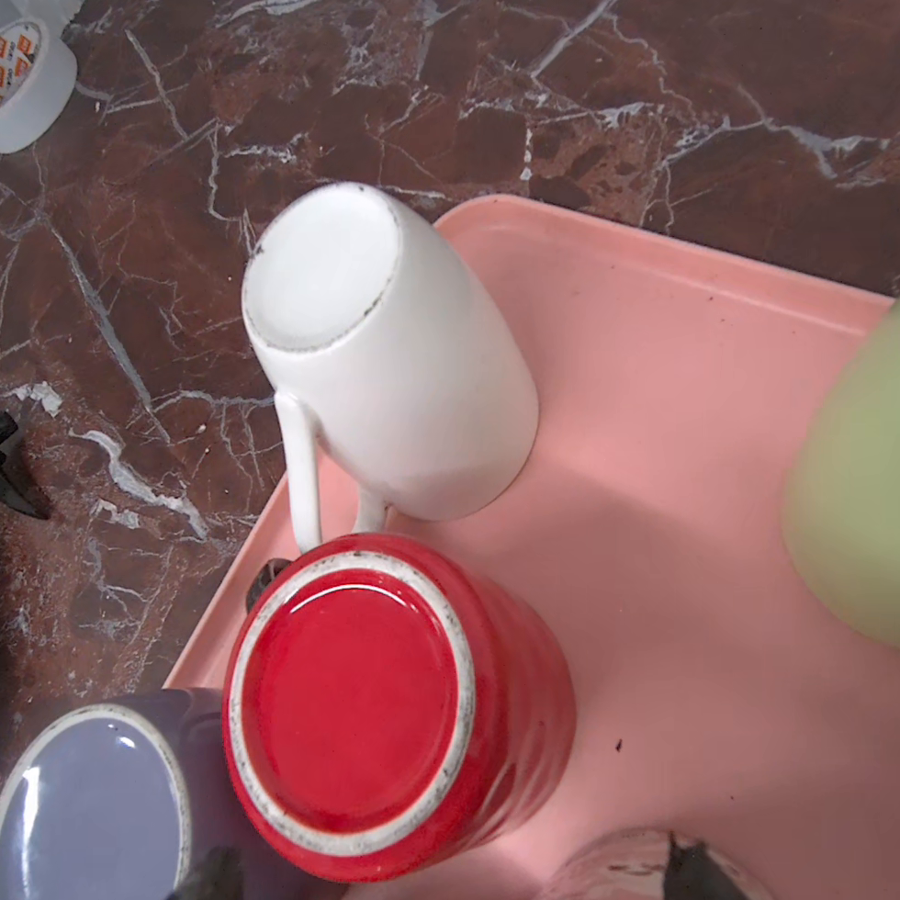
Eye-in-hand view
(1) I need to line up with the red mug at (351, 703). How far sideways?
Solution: left 2.2 cm
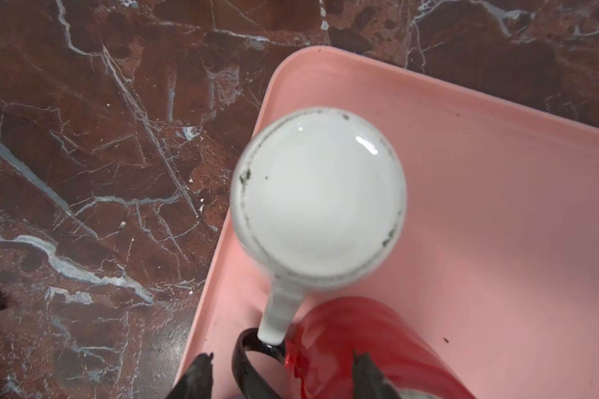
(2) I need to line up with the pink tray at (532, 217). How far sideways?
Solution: right 16.9 cm
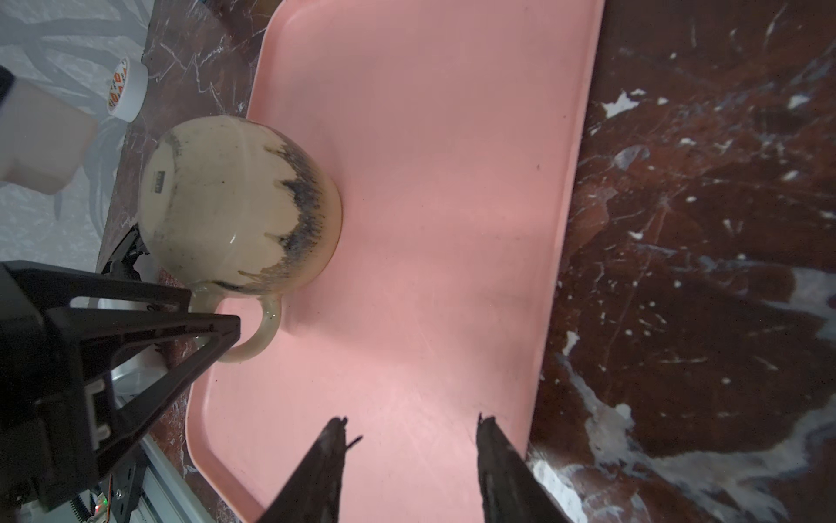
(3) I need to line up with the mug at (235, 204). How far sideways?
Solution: left 8.2 cm
